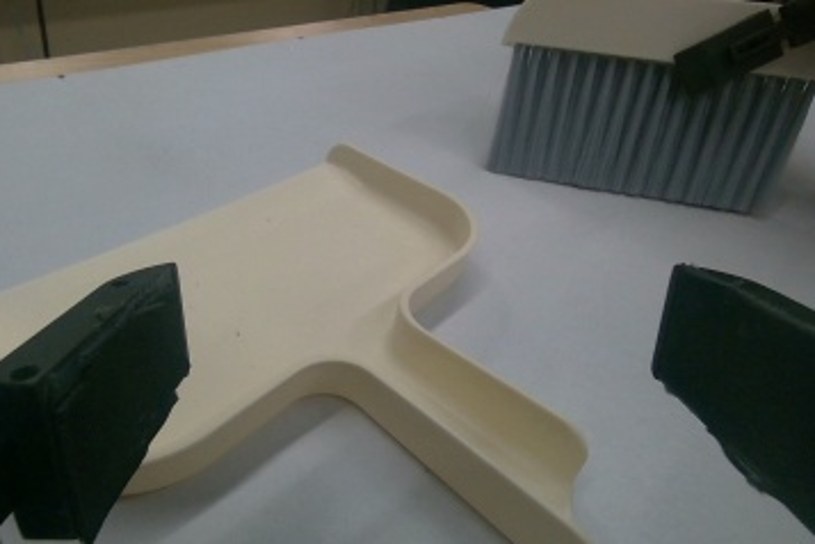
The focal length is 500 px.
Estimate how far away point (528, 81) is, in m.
0.263
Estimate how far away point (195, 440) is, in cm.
12.4
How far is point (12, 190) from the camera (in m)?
0.221
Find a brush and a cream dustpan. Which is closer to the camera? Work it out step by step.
Brush: at (624, 126), depth ≈ 26.3 cm
Cream dustpan: at (311, 264), depth ≈ 20.1 cm
Comparison: 20.1 < 26.3
Closer: cream dustpan
